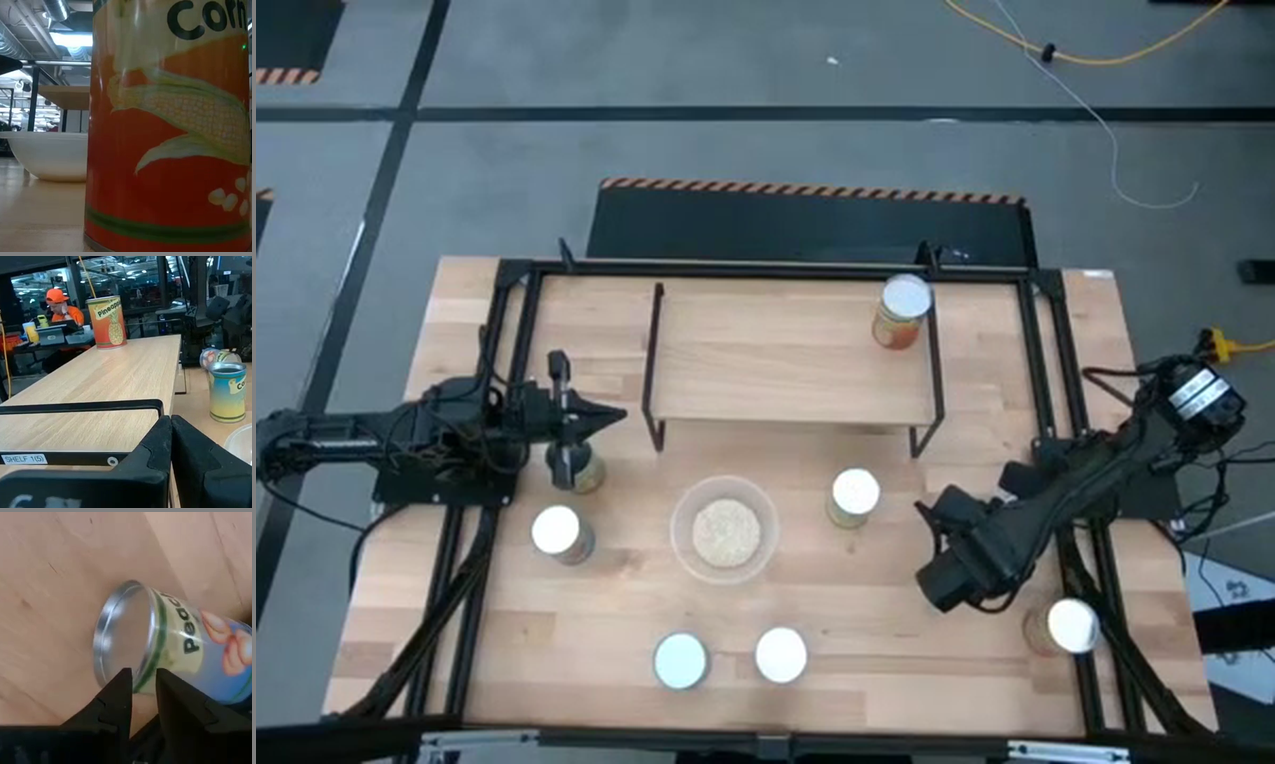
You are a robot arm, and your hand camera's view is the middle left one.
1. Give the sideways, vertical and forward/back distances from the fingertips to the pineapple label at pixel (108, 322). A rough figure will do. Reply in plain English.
Getting the fingertips onto the pineapple label at pixel (108, 322) requires moving 90 millimeters to the left, 18 millimeters up and 367 millimeters forward.
